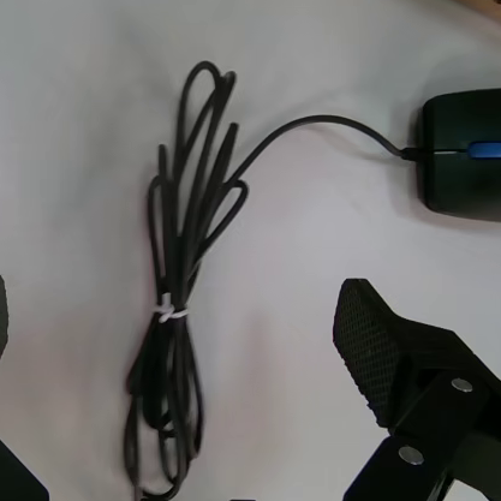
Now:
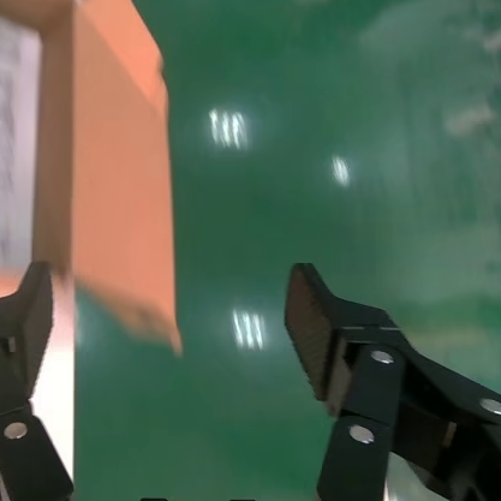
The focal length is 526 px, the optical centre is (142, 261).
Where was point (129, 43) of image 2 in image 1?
out of view
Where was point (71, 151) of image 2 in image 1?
out of view
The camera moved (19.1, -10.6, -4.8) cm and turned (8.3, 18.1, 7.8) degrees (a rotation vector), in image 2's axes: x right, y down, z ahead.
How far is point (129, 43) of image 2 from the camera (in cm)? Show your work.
Same point in image 1: out of view, so can't triangulate
Depth by eye ≈ 46.9 cm
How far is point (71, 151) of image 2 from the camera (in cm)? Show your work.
Same point in image 1: out of view, so can't triangulate
Depth by eye ≈ 38.4 cm
